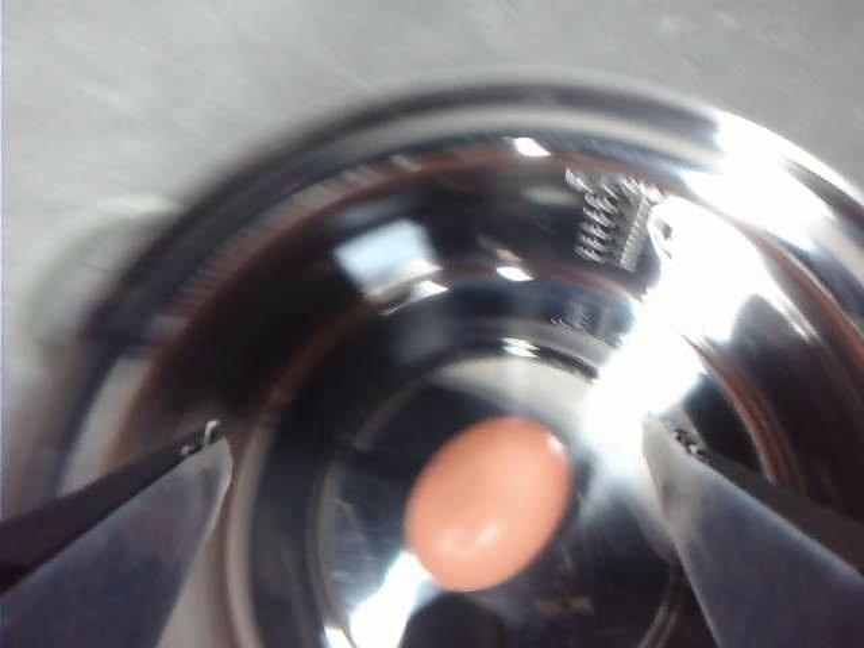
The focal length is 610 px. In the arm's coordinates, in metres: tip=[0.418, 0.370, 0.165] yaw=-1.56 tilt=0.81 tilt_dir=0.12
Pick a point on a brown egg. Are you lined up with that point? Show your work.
Brown egg: pixel (488, 500)
Going straight down, the gripper lands at: (461, 483)
Gap right in the image ≈ 0.008 m
Gap up in the image ≈ -0.004 m
Image right, in the arm's axes = (cos(yaw), sin(yaw)) = (cos(-1.56), sin(-1.56)) = (0.011, -1.000)
Image up, in the arm's axes = (-sin(yaw), cos(yaw)) = (1.000, 0.011)
Move = gap right × image right + gap up × image up = 0.008 × (0.011, -1.000) + (-0.004) × (1.000, 0.011) = (-0.004, -0.008) m
Target = tip + move = (0.418, 0.370) + (-0.004, -0.008) = (0.414, 0.362) m
Distance to move = √((-0.004)² + (-0.008)²) = 0.009 m
Lined up (within 0.02 m)? 0.009 < 0.02, so yes
